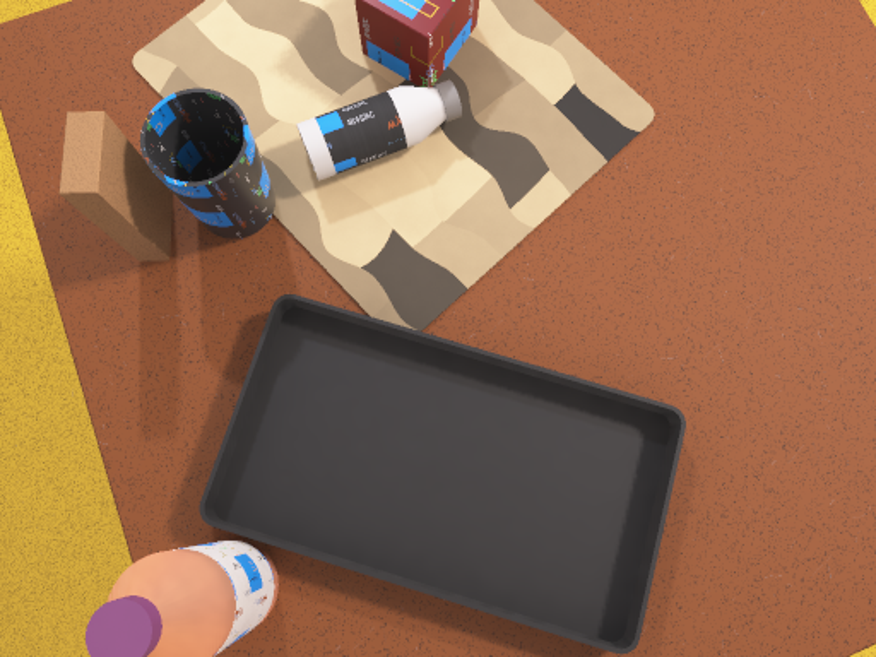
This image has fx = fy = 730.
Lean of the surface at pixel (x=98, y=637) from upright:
90 deg
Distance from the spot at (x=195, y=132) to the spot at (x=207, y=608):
334 millimetres
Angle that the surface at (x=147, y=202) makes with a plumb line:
0 deg
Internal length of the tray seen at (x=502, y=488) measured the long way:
309 millimetres
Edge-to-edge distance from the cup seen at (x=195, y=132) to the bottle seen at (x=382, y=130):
34 millimetres
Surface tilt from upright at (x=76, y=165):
90 deg
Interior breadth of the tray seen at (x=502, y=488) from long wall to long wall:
168 millimetres
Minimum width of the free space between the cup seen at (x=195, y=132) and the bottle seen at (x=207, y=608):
227 millimetres
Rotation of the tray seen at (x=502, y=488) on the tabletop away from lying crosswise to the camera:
17 deg
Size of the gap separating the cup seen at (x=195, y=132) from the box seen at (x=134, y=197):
16 millimetres
